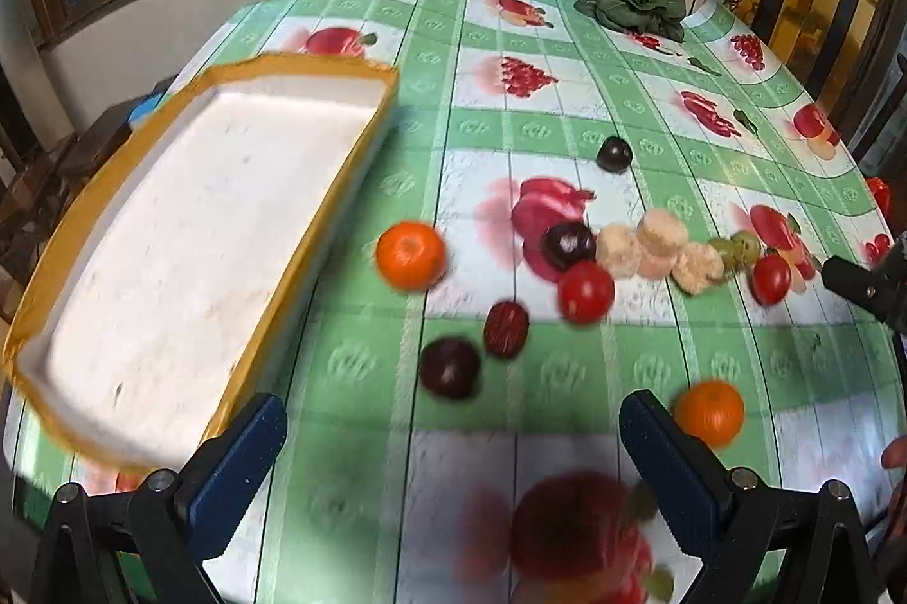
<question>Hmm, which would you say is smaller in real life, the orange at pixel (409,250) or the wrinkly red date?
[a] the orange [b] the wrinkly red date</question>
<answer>b</answer>
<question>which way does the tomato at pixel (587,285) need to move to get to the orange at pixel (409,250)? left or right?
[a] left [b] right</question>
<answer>a</answer>
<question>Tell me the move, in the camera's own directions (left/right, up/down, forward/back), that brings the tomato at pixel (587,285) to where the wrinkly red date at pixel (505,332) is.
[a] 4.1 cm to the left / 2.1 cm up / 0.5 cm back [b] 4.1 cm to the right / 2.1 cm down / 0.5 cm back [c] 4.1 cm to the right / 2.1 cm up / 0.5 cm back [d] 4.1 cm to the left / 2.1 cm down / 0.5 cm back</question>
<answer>d</answer>
